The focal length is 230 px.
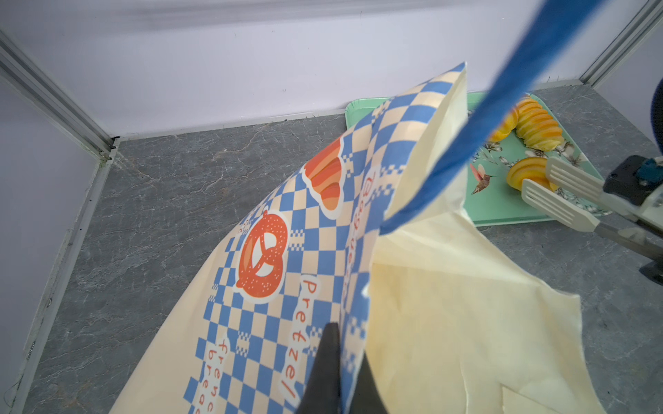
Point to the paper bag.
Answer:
(272, 200)

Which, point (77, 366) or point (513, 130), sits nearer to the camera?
point (77, 366)

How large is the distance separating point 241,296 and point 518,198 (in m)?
0.474

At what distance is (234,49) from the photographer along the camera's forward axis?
16.43 inches

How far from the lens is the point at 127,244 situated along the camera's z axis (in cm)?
37.6

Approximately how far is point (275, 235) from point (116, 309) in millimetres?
346

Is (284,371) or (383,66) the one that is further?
(383,66)

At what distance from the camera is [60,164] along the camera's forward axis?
0.419 metres

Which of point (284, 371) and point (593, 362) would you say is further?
point (593, 362)

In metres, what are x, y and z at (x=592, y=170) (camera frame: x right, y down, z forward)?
(0.478, -0.059, 0.432)

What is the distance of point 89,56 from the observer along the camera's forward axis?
0.385 meters

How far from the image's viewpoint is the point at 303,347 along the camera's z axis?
0.113m

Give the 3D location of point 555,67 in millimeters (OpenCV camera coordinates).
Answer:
(548, -321, 579)

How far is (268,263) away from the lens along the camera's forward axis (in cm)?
14.9

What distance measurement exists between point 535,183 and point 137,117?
73.2 centimetres

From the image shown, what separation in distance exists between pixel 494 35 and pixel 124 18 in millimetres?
674

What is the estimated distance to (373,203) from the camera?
8.0cm

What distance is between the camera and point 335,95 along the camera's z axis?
1.715 feet
